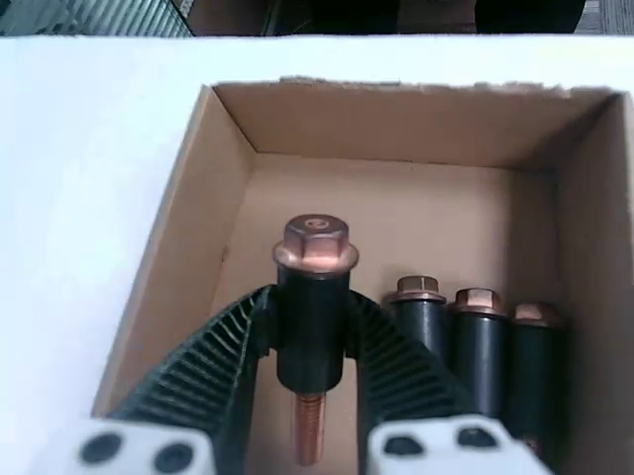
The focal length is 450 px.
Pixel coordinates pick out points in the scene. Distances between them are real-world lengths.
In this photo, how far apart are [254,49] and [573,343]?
0.221 m

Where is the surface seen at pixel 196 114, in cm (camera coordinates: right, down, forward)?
(-5.2, -5.0, 18.2)

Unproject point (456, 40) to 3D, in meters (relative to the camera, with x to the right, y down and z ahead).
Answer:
(0.068, -0.104, 0.235)

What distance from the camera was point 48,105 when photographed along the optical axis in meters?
0.277

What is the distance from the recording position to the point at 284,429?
176mm

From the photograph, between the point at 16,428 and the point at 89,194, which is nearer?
the point at 16,428

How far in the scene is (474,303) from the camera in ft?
0.531

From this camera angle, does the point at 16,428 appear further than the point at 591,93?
Yes

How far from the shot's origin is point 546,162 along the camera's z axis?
190 mm

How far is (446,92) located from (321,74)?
3.87 inches

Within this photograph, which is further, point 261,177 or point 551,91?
point 261,177

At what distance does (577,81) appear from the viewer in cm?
21.2

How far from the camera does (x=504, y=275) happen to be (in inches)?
7.17

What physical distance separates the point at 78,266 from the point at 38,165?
0.252 feet

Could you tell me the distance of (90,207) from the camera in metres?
0.239

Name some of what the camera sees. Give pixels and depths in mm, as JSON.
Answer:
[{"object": "box", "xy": [396, 123], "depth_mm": 187}]

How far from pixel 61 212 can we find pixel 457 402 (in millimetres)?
232

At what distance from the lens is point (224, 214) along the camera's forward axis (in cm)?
20.6
